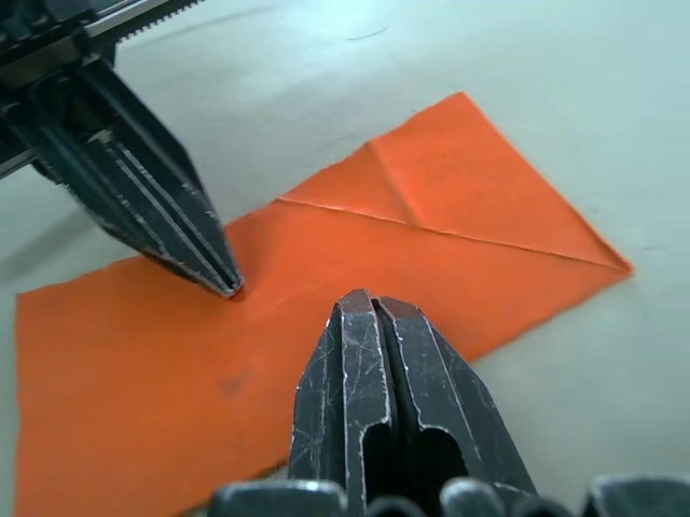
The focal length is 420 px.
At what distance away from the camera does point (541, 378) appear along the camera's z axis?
0.094m

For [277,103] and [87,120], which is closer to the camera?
[87,120]

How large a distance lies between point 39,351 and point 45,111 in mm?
68

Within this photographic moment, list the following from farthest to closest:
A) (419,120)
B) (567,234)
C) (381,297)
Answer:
1. (419,120)
2. (567,234)
3. (381,297)

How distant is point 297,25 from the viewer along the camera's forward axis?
0.656 feet

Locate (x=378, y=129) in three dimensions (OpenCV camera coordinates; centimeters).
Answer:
(1.2, -4.4, 14.8)

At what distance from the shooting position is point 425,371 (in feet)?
0.215

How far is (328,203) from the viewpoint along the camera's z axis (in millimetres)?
133

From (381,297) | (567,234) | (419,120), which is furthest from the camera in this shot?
(419,120)

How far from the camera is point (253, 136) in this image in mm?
158

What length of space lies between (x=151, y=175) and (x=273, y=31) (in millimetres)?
121

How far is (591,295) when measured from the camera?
10.3 cm

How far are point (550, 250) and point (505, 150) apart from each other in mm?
39

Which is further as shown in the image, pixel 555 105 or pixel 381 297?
pixel 555 105

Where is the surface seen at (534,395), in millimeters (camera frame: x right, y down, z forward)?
(42, 31, 93)

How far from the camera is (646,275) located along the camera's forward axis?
0.335 feet

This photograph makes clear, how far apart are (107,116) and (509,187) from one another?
4.66 inches

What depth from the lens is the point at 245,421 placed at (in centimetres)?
9.9

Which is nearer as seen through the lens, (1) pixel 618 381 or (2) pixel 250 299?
(1) pixel 618 381

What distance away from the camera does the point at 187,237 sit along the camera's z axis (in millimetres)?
112

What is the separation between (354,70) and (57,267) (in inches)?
5.16

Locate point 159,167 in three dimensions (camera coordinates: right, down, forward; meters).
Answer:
(-0.052, -0.025, 0.117)

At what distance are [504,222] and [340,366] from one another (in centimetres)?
7.3
